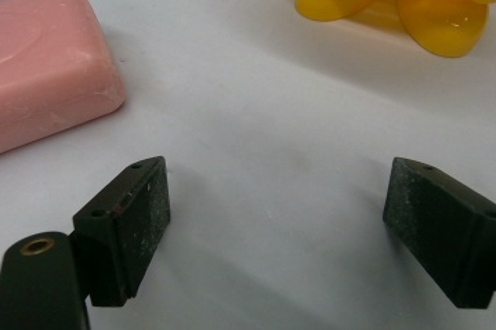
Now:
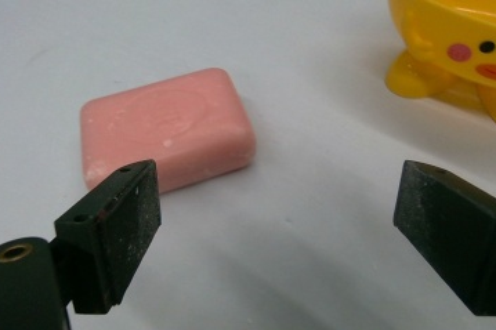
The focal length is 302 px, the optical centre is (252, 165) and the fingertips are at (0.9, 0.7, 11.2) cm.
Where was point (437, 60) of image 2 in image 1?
out of view
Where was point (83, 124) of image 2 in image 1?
out of view
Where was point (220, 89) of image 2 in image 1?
[63, 8]
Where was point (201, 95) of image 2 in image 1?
[34, 17]
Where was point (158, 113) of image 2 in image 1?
out of view
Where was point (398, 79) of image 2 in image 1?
[309, 1]
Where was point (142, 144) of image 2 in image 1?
out of view
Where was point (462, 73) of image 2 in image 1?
out of view
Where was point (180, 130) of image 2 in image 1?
out of view
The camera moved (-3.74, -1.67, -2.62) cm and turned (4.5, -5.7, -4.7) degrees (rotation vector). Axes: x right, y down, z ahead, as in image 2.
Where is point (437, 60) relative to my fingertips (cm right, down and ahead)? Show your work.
In image 1: out of view, so can't triangulate
Estimated depth ~ 14.2 cm
Right of the camera = (x - centre x) * depth / focal length = (437 - 252) * 14.2 / 302 = 8.7 cm
Down from the camera = (y - centre y) * depth / focal length = (60 - 165) * 14.2 / 302 = -4.9 cm
From the fingertips = (right, down, depth) - fingertips = (8.7, -4.9, 14.2) - (0.9, 0.7, 11.2) = (7.8, -5.6, 3.0) cm
Would closing now pinch that exact spot? no
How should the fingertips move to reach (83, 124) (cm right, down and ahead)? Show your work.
In image 1: out of view, so can't triangulate
Estimated depth ~ 13.9 cm
Right of the camera = (x - centre x) * depth / focal length = (83 - 252) * 13.9 / 302 = -7.8 cm
Down from the camera = (y - centre y) * depth / focal length = (124 - 165) * 13.9 / 302 = -1.9 cm
From the fingertips = (right, down, depth) - fingertips = (-7.8, -1.9, 13.9) - (0.9, 0.7, 11.2) = (-8.7, -2.6, 2.7) cm
Would closing now pinch that exact spot? no
